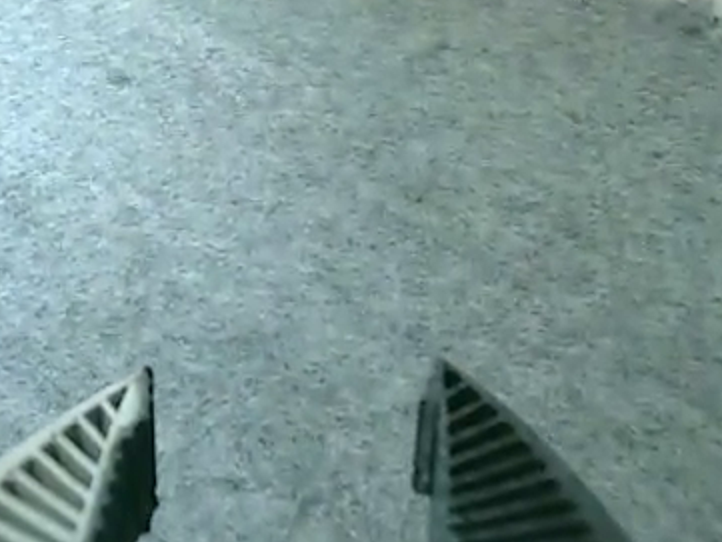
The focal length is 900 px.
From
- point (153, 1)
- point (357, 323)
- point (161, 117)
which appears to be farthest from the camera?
point (153, 1)

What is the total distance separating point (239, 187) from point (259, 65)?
0.296 feet

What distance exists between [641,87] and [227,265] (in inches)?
8.35

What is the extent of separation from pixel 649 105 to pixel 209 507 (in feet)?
0.873

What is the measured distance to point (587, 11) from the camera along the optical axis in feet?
1.530

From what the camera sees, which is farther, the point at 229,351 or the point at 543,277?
the point at 543,277

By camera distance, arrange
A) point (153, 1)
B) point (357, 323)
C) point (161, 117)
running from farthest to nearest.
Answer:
point (153, 1) > point (161, 117) > point (357, 323)

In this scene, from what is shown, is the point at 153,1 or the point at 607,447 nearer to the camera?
the point at 607,447

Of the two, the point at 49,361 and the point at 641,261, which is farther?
the point at 641,261

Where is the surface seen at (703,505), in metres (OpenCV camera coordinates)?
(0.093, 0.064, 0.267)

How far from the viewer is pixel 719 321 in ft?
1.044

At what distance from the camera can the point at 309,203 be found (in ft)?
1.146

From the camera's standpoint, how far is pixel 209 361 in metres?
0.290

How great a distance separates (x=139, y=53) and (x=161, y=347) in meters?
0.187

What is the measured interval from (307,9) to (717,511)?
0.998ft

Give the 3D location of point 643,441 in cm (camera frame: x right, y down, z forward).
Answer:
(8.2, 5.0, 28.1)

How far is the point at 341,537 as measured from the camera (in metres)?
0.250

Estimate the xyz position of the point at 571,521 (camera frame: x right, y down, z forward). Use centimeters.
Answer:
(2.2, 2.7, 10.2)

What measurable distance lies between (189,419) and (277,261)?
0.075 m

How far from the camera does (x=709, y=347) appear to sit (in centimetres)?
30.9

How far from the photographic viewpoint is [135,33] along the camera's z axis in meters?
0.435

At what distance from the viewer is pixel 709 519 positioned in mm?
264

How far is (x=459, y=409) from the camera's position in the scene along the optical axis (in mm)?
122
